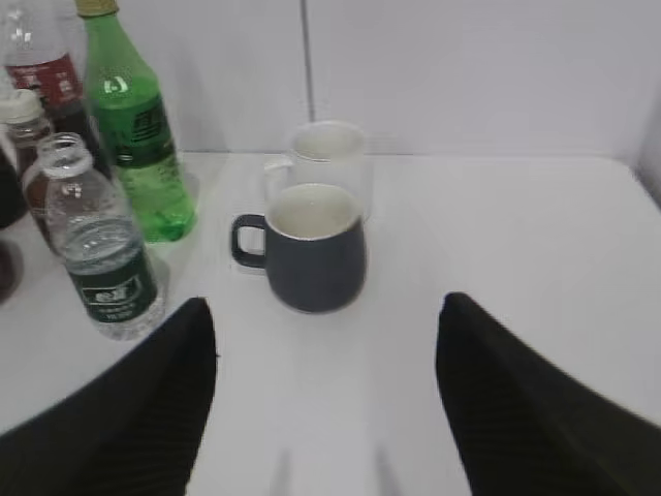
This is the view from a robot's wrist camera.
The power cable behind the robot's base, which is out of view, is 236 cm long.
Nearer to camera: the surface at (281, 180), or the surface at (265, 462)? Use a full sentence. For the surface at (281, 180) versus the surface at (265, 462), closer to the camera is the surface at (265, 462).
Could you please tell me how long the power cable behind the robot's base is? The power cable is 236 cm long.
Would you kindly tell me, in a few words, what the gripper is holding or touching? Nothing; its fingers are empty.
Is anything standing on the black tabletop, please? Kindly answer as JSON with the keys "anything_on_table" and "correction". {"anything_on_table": true, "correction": "The tabletop is white, not black."}
Which is nearer to the camera, would you say: the surface at (189, 122) or the surface at (386, 236)? Use a full sentence. The surface at (189, 122) and the surface at (386, 236) differ in depth, and the closer of them is the surface at (386, 236).
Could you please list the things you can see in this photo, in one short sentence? There are several bottles, a dark mug, a pale mug and two black gripper fingers over a table.
Please report the distance between the lens and the surface at (420, 85). Use a full sentence. Measured from the camera, the surface at (420, 85) is 584 mm away.
Estimate depth: the cestbon at pixel (101, 252). Use a full sentence. The z-distance from the camera to the cestbon at pixel (101, 252) is 360 mm.
